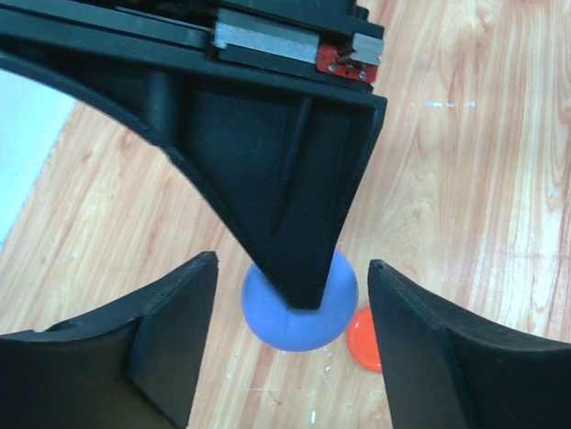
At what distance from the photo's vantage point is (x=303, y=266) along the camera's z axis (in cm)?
12.8

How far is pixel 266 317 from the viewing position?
0.142m

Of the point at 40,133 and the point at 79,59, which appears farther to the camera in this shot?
the point at 40,133

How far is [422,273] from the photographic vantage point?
0.929 feet

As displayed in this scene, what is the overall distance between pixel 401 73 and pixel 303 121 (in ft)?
0.967

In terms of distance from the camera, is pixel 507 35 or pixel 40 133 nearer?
pixel 507 35

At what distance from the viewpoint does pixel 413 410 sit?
0.290 ft

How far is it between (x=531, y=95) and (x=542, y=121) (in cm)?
2.7

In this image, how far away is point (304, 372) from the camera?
0.960ft

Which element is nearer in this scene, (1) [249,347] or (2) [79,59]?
(2) [79,59]

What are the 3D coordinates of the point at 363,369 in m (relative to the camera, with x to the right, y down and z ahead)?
(0.061, 0.121, 0.276)

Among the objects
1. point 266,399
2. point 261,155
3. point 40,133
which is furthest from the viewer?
point 40,133

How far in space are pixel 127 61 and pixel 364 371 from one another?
0.267m

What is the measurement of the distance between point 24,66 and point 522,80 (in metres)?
0.357

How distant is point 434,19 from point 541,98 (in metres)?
0.136

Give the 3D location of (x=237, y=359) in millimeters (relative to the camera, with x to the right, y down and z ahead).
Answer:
(-43, 129, 318)

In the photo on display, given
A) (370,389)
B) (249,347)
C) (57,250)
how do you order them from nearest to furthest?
(370,389) → (249,347) → (57,250)

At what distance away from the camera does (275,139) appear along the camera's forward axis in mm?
111

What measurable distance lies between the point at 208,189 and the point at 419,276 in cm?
22.7

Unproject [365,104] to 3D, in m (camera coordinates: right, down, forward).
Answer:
(0.023, -0.031, 0.102)

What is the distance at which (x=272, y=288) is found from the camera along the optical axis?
0.140 metres

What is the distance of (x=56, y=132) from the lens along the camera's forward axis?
1.827 feet

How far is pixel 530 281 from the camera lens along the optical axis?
0.253m
